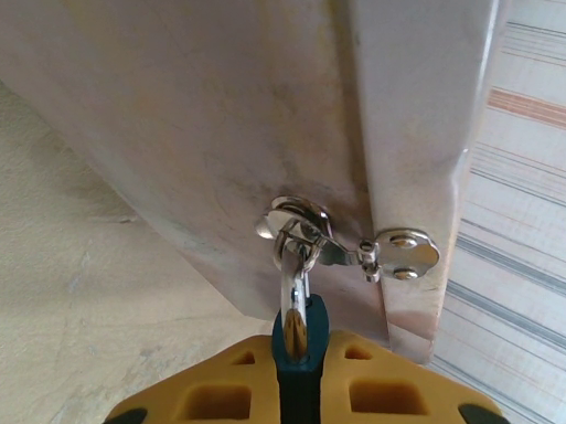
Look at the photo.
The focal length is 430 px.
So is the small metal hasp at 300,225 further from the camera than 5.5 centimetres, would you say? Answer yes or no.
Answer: Yes
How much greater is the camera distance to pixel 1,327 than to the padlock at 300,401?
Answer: 9.1 centimetres
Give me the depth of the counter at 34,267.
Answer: 16.8 centimetres
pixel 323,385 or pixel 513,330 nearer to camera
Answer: Pixel 323,385
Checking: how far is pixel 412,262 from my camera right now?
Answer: 9.0 centimetres
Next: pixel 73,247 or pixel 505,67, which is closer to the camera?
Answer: Pixel 73,247
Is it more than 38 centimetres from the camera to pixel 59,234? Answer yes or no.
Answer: No
